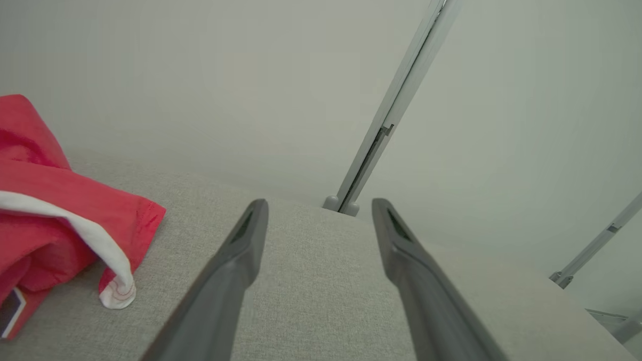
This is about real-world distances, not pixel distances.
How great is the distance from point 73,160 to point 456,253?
2.166ft

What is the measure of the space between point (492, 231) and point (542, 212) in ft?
0.619

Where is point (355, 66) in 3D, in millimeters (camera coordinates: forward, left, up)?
(655, -86, 283)

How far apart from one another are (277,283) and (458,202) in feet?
2.551

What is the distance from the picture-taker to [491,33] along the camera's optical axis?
638 millimetres

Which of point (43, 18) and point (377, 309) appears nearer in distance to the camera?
point (377, 309)

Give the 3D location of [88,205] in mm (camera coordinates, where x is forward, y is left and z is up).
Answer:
(197, 178, -19)

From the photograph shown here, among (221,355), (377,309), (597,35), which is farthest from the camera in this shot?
(597,35)

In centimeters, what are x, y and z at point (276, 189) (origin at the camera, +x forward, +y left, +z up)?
(78.9, 13.3, -2.7)

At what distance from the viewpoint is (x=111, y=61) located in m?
0.600

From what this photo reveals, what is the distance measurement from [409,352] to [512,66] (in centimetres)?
76.4

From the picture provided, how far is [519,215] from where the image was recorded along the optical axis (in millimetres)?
906

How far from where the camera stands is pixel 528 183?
33.34 inches

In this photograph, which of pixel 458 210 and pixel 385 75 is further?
pixel 458 210

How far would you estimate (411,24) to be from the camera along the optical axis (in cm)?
62.2

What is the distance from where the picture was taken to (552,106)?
731 mm

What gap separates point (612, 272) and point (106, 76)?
2.003 m

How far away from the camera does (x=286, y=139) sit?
2.378 feet

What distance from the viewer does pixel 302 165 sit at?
30.07 inches

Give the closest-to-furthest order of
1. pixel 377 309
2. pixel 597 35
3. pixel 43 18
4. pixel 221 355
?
pixel 221 355 < pixel 377 309 < pixel 43 18 < pixel 597 35

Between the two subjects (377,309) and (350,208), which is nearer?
(377,309)

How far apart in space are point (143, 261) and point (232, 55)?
0.531 m

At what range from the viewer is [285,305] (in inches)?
10.01
